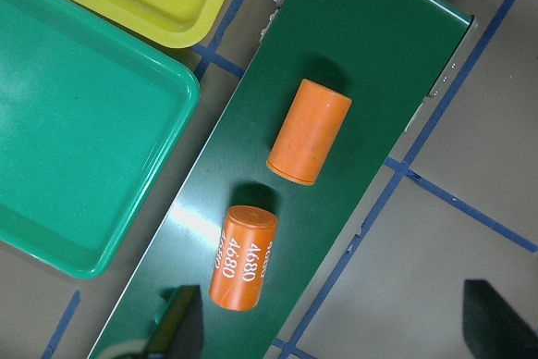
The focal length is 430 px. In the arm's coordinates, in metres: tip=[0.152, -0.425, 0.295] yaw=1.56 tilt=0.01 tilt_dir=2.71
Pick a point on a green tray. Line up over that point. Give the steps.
Green tray: pixel (97, 106)
Where the gripper would land: (311, 180)
Offset right in the image ≈ -0.218 m
Offset up in the image ≈ 0.064 m
Image right, in the arm's axes = (cos(yaw), sin(yaw)) = (cos(1.56), sin(1.56)) = (0.011, 1.000)
Image up, in the arm's axes = (-sin(yaw), cos(yaw)) = (-1.000, 0.011)
Move = offset right · image right + offset up · image up = -0.218 · (0.011, 1.000) + 0.064 · (-1.000, 0.011) = (-0.066, -0.217) m
Goal = tip + move = (0.152, -0.425) + (-0.066, -0.217) = (0.086, -0.642) m
Length of the move = √((-0.066)² + (-0.217)²) = 0.227 m
Lined up before moving (within 0.02 m)? 0.227 ≥ 0.02, so no
